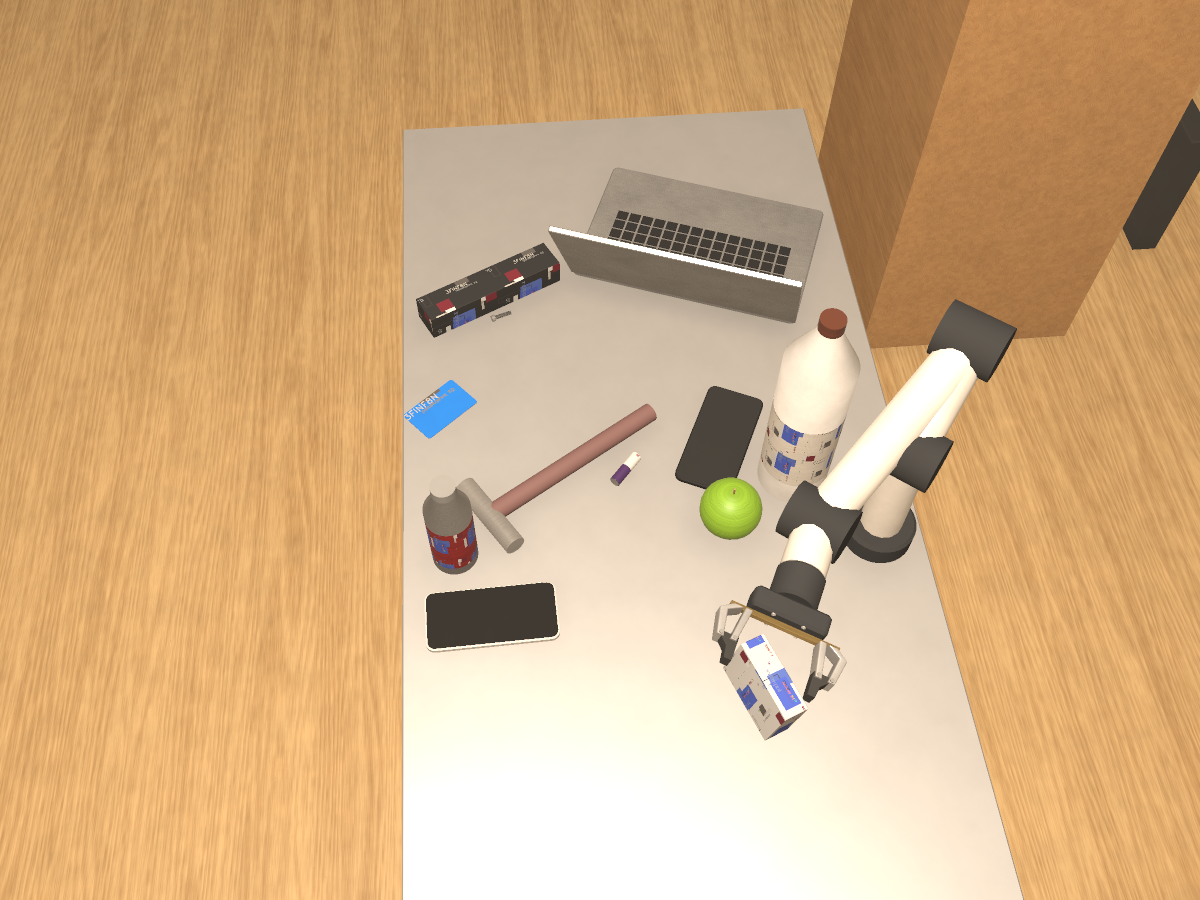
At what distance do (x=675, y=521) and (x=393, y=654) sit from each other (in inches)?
37.79

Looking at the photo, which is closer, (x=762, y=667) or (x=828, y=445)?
(x=762, y=667)

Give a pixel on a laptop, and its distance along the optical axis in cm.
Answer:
(699, 235), 173.6 cm

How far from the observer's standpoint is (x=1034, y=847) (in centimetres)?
206.0

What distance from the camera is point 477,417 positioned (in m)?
1.566

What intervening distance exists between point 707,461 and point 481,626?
1.197 feet

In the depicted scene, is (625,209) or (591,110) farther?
(591,110)

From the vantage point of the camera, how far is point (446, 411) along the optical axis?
1570 mm

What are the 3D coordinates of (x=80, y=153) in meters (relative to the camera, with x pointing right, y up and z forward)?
(-1.327, 0.757, 2.999)

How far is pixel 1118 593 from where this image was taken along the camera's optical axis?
2337 mm

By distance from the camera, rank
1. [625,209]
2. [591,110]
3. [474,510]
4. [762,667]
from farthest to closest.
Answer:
[591,110], [625,209], [474,510], [762,667]

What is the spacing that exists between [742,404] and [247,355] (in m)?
1.464

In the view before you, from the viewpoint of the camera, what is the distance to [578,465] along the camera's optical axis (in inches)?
59.20

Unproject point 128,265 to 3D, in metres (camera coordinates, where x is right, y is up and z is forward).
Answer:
(-1.120, 0.438, 2.790)

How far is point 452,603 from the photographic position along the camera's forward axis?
4.609 ft

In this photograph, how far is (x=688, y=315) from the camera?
166.7 cm

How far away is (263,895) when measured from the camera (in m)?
2.002

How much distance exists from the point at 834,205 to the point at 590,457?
1531 mm

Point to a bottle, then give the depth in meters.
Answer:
(809, 407), 1.327 meters
